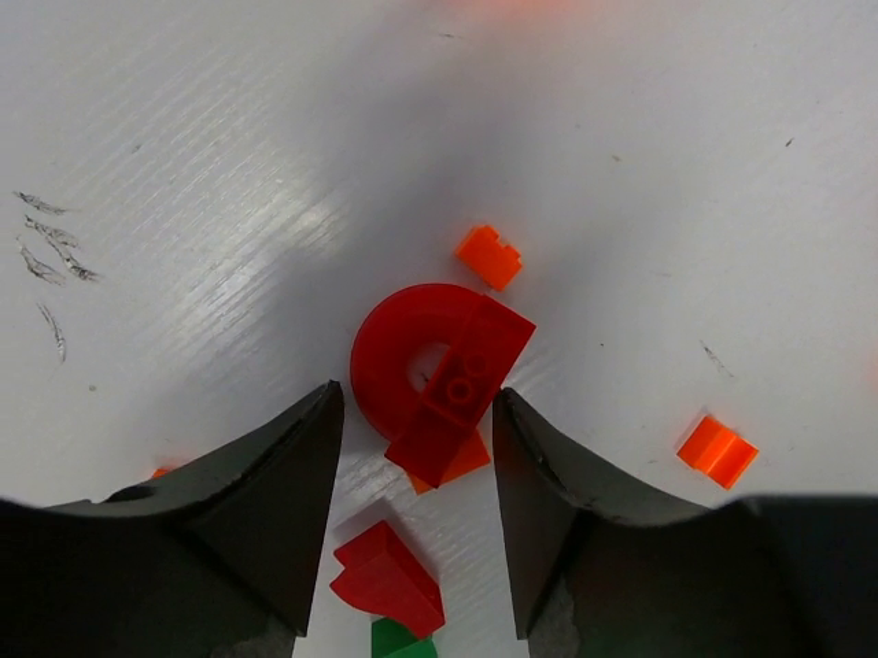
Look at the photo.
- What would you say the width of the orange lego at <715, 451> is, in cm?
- Maybe 1.9 cm.
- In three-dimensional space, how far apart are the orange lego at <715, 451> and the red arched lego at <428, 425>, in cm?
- About 9.4 cm, straight-line.
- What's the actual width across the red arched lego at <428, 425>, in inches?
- Close to 1.6 in.
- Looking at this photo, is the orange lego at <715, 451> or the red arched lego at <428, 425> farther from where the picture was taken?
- The orange lego is the farther one.
